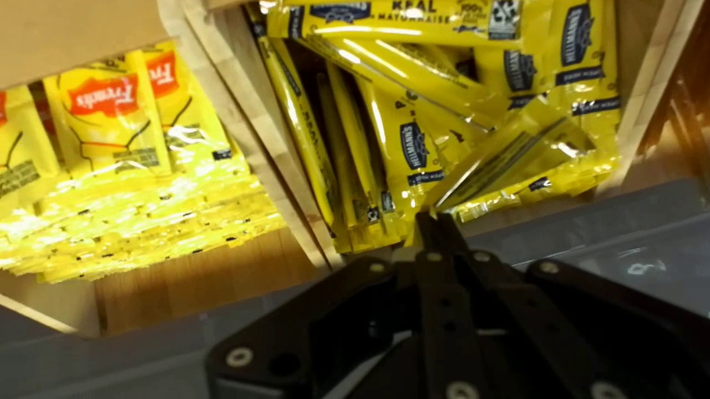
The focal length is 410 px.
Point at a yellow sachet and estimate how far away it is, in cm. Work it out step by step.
Position in the image: (100, 95)
Opposite edges: (58, 137), (157, 111)
Size in the image = √((157 − 58)² + (137 − 111)²) = 102 px
Physical size ≈ 3.6 cm
Depth = focal length × physical size / size in the image = 410 × 3.6 / 102 = 14.5 cm
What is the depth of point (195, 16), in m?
0.120
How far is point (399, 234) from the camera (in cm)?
22.2
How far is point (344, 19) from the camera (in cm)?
15.7
